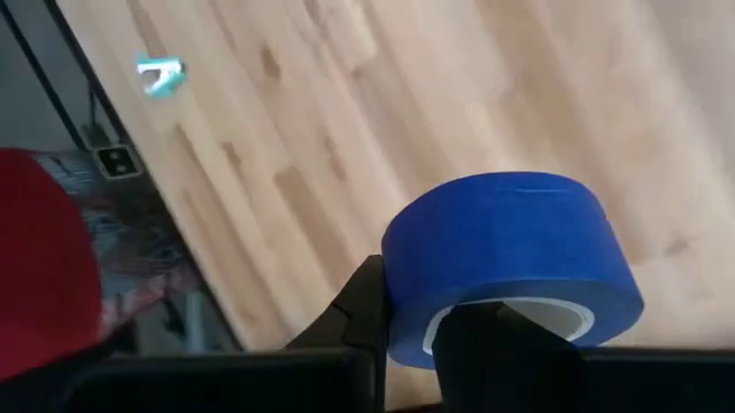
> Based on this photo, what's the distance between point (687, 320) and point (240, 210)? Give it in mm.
Approximately 447 mm.
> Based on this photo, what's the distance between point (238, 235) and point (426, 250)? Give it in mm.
Approximately 421 mm.
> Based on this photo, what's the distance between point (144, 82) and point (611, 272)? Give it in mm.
Approximately 531 mm.
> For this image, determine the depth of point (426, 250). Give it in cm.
The camera is 8.1 cm from point (426, 250).
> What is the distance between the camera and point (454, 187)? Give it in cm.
It's 8.5 cm away.
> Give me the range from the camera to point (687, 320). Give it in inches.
Maybe 11.5 in.
